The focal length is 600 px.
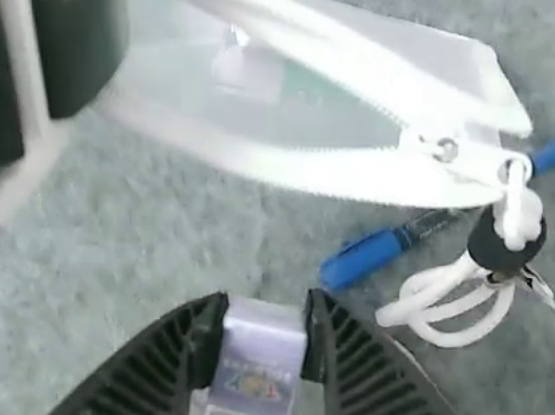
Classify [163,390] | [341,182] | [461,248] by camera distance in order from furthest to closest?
1. [461,248]
2. [341,182]
3. [163,390]

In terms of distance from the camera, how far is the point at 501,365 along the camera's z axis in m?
0.262

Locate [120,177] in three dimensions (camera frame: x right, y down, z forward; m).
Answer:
(-0.087, -0.017, 0.336)

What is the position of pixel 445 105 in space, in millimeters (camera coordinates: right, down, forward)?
(41, -25, 147)

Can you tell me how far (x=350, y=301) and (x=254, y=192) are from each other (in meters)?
0.077

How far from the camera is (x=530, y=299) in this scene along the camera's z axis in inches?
10.60

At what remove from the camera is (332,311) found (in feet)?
0.406

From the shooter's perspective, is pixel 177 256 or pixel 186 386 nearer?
pixel 186 386

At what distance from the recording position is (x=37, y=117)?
0.120 metres

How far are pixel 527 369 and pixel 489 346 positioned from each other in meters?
0.018

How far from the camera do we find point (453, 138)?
144 mm

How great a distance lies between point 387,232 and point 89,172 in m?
0.170

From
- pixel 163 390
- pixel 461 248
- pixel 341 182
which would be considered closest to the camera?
pixel 163 390

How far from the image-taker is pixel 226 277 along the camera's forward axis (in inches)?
11.81

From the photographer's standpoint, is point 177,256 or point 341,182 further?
point 177,256

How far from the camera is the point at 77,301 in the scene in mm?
310

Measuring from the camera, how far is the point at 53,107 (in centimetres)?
12.4

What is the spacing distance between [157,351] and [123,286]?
0.207 metres

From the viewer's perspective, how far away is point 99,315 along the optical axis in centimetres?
30.5

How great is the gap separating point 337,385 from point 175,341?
33 millimetres

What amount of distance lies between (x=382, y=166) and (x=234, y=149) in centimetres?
3.8

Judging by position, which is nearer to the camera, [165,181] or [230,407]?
[230,407]

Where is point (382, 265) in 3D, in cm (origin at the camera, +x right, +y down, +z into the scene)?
(5.0, 2.8, 28.5)
